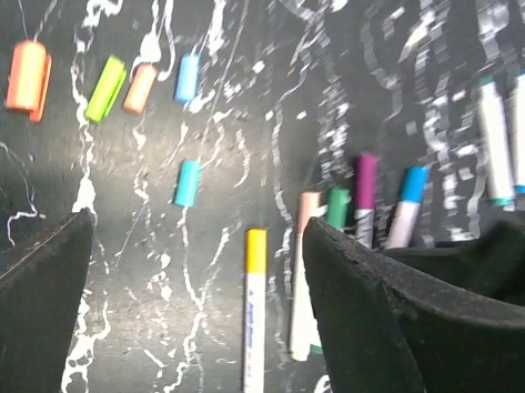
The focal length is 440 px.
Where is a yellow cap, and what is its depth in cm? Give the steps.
Position in the image: (255, 234)
Endpoints: (256, 229), (256, 273)
Size in the image = 273 − 229 = 44 px
Actual size ≈ 3.1 cm
Depth = focal length × actual size ÷ size in the image = 440 × 3.1 ÷ 44 = 31.0 cm
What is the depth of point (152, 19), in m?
0.30
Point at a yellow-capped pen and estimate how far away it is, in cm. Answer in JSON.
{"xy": [255, 281], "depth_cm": 30.5}
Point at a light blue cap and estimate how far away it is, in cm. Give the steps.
Position in the image: (415, 178)
Endpoints: (409, 201), (419, 167)
Size in the image = √((419 − 409)² + (201 − 167)²) = 35 px
Actual size ≈ 2.9 cm
Depth = focal length × actual size ÷ size in the image = 440 × 2.9 ÷ 35 = 36.5 cm
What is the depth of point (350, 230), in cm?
34.0
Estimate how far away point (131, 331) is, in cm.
28.8
